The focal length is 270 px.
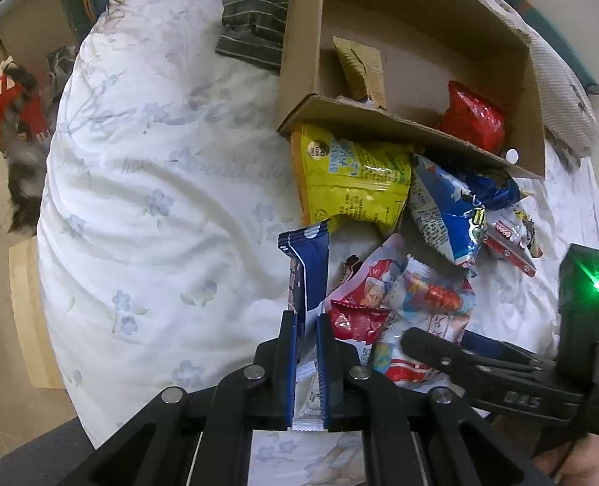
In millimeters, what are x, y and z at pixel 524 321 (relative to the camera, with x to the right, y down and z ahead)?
(296, 101, 245)

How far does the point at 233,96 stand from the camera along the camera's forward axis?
210 mm

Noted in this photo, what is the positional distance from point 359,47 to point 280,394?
0.911ft

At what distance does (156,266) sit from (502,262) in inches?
13.94

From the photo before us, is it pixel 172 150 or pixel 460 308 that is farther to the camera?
pixel 172 150

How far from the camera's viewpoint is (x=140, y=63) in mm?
195

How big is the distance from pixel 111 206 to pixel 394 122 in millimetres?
208

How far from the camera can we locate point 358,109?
0.133 meters

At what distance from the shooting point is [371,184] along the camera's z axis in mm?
167

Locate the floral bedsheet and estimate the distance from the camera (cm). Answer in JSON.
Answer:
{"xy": [152, 192], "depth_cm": 17.6}

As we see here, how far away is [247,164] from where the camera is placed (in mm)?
199

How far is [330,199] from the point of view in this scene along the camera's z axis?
0.167m

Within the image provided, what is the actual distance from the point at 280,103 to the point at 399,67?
148 millimetres

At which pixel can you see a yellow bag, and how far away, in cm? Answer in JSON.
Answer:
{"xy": [352, 179], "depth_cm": 16.5}

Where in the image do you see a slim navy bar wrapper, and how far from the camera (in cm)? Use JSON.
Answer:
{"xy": [305, 269], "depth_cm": 11.3}

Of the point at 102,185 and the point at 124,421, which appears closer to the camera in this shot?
the point at 124,421

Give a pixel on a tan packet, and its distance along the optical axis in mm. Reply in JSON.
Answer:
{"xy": [359, 68], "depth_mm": 196}

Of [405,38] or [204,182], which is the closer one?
[204,182]

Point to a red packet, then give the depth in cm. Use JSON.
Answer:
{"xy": [475, 116], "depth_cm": 20.4}

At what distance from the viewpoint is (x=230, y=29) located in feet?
0.691

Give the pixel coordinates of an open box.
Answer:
[411,32]

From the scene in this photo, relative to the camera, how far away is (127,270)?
6.39 inches

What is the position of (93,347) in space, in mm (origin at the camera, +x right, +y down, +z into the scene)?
(-153, 75, 142)
